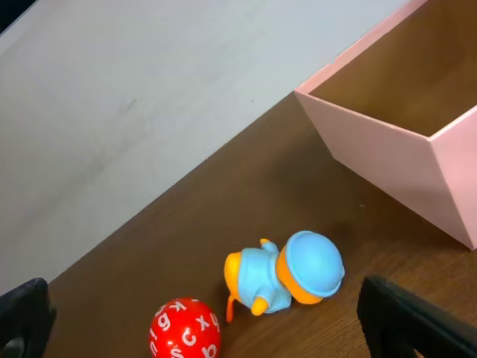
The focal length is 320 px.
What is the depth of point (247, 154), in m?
0.541
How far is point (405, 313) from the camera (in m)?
0.073
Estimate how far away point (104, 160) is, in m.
0.608
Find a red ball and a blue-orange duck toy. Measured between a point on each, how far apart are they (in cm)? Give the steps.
Red ball: at (184, 337), depth: about 26.1 cm
Blue-orange duck toy: at (270, 274), depth: about 27.7 cm
Offset across the image: about 8.7 cm
Depth offset = 27.7 - 26.1 = 1.6 cm
Straight-line distance = sqrt(offset across the image^2 + depth offset^2) = sqrt(8.7^2 + 1.6^2) = 8.8 cm
